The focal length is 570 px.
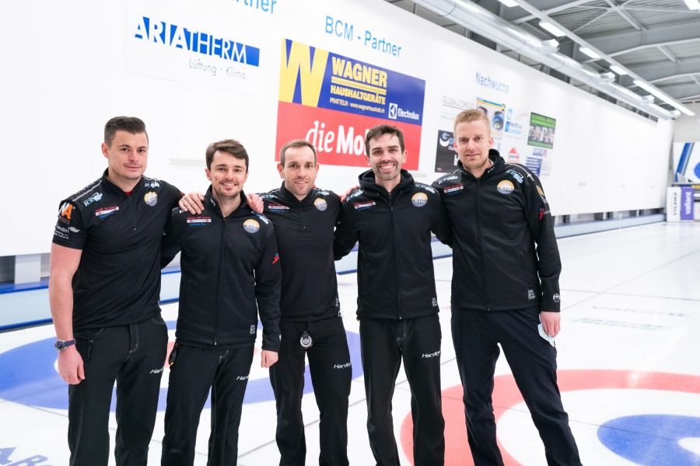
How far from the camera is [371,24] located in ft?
30.0

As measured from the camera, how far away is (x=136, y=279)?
2.25 metres

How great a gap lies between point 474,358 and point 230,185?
4.49ft

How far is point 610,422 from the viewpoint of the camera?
346 centimetres

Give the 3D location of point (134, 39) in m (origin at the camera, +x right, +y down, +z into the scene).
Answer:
(-2.26, -2.03, 5.99)

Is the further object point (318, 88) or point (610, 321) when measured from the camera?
point (318, 88)

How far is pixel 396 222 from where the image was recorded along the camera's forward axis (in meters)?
2.59

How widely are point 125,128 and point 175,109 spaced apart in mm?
4527

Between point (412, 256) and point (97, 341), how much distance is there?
135 centimetres

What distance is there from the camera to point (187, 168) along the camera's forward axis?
6.66m

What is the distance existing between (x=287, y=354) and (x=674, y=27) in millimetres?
15010

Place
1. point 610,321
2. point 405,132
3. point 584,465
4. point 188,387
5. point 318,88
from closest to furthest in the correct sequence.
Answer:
point 188,387, point 584,465, point 610,321, point 318,88, point 405,132

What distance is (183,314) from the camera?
2.32m

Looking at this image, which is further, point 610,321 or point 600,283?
point 600,283

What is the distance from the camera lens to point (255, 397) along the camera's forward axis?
3824 mm

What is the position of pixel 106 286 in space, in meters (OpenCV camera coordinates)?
(-0.94, 0.20, 2.19)

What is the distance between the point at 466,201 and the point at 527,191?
0.93 feet

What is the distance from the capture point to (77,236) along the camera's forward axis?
2.11m

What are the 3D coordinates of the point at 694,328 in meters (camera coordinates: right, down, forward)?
(3.61, 1.00, 5.98)

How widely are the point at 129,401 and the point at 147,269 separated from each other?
528mm

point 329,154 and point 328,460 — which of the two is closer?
point 328,460

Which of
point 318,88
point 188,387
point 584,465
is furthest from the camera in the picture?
point 318,88

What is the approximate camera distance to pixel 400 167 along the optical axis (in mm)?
2643
